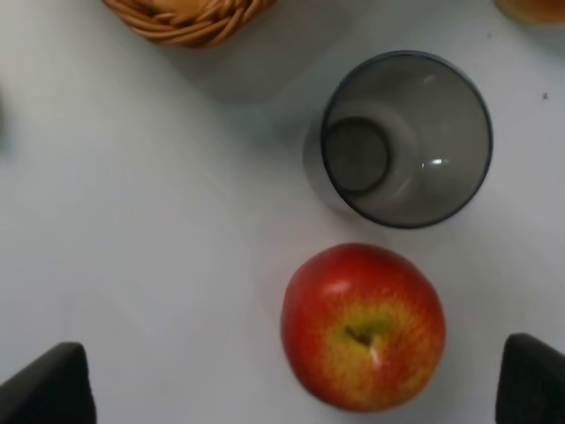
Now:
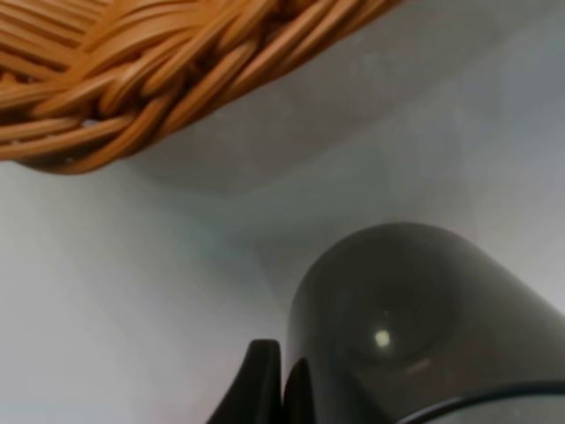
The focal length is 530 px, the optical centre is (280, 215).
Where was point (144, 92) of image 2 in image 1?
[235, 5]
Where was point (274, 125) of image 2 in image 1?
[274, 60]
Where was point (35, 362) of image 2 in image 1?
[165, 216]
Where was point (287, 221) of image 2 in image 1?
[290, 110]
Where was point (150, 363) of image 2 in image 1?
[229, 206]
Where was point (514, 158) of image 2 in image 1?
hidden
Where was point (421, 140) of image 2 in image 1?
[350, 55]
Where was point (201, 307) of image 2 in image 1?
[252, 168]
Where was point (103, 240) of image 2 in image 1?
[194, 138]
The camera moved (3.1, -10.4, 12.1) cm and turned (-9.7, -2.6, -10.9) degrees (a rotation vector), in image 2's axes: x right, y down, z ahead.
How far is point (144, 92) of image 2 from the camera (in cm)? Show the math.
Match in image 1: (235, 5)
Lens distortion: small
Without the rotation = (235, 5) rotated by (9.7, 2.6, 10.9) degrees = (309, -110)
Shift in y = -110 − 92 = -202 px
Pixels from centre = -110 − 215 = -325 px
Depth = (focal length × move down − pixels from centre × move ahead) ÷ shift = (530 × (-10.4) − (-325) × 12.1) ÷ (-202) = (-5512 − (-3932.5)) ÷ (-202) = -1579.5 ÷ (-202) = 7.8 cm
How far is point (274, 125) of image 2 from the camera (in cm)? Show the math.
Match in image 1: (274, 60)
Lens distortion: small
Without the rotation = (274, 60) rotated by (9.7, 2.6, 10.9) degrees = (339, -39)
Shift in y = -39 − 125 = -164 px
Pixels from centre = -39 − 215 = -254 px
Depth = (focal length × move down − pixels from centre × move ahead) ÷ shift = (530 × (-10.4) − (-254) × 12.1) ÷ (-164) = (-5512 − (-3073.4)) ÷ (-164) = -2438.6 ÷ (-164) = 14.9 cm
